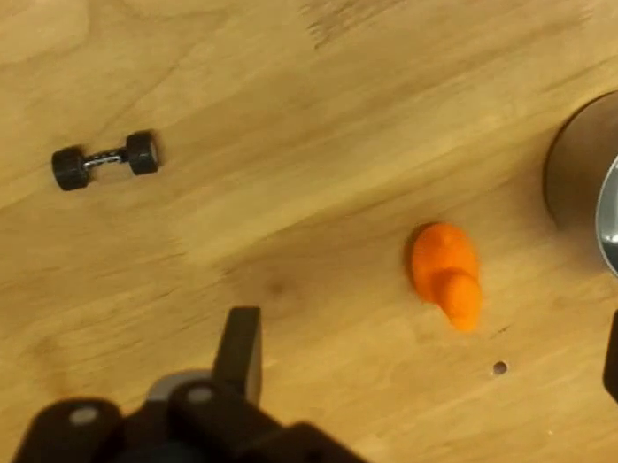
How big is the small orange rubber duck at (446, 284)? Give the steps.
Physical span ~ 5.4 cm
Edges: (440, 223), (450, 320)
Span in pixels = sqrt((450 - 440)**2 + (320 - 223)**2) = 98 px
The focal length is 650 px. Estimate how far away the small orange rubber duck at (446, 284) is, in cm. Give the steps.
Distance from the camera = focal length * physical span / span in pixels = 650 * 5.4 / 98 = 35.8 cm
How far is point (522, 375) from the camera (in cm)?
41.0
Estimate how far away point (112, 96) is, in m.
0.326
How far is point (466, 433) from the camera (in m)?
0.423
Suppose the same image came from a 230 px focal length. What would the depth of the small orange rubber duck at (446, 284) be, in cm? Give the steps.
Distance from the camera = focal length * physical span / span in pixels = 230 * 5.4 / 98 = 12.7 cm
